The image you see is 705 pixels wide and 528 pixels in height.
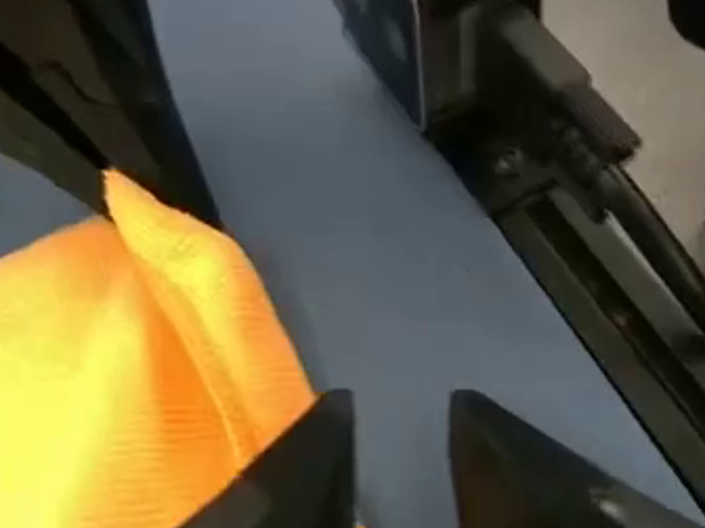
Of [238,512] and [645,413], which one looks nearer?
[238,512]

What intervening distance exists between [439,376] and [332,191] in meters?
0.058

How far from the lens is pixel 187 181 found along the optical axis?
15.8cm

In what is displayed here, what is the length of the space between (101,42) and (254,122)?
0.058 m

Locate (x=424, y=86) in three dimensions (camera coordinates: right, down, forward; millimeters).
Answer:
(15, -36, 143)

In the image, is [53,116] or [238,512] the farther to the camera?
[53,116]

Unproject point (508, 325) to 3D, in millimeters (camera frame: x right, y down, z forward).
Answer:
(33, 13, 146)

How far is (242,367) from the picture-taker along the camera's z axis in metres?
0.136

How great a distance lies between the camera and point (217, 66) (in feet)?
0.698

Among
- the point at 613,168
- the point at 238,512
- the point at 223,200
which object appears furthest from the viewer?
the point at 223,200

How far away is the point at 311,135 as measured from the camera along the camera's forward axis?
188 millimetres

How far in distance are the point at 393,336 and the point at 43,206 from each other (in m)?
0.119

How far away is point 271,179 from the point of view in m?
0.184

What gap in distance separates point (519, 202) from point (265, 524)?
11.3 centimetres

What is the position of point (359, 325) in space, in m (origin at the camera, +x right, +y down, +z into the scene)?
(0.002, 0.014, 0.156)

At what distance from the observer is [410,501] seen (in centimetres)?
13.4

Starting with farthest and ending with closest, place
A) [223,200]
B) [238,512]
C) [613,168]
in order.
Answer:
1. [223,200]
2. [613,168]
3. [238,512]

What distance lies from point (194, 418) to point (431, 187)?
0.079 metres

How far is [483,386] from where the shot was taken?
0.141m

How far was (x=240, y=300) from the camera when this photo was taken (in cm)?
14.1

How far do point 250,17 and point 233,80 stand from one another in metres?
0.026

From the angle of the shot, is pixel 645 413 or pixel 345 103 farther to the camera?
pixel 345 103

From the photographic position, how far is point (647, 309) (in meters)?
0.139
